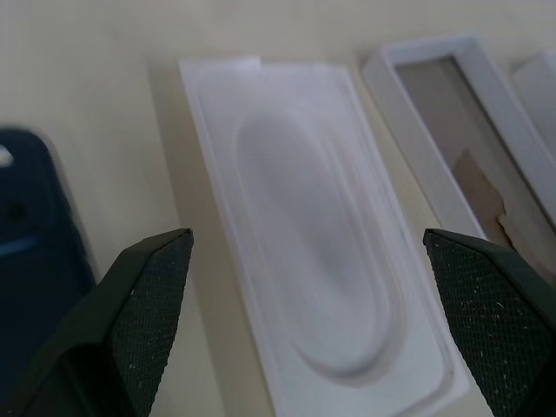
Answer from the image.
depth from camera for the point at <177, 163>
14.7 cm

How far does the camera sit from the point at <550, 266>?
20.4 cm

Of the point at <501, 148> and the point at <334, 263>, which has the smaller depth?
The point at <334, 263>

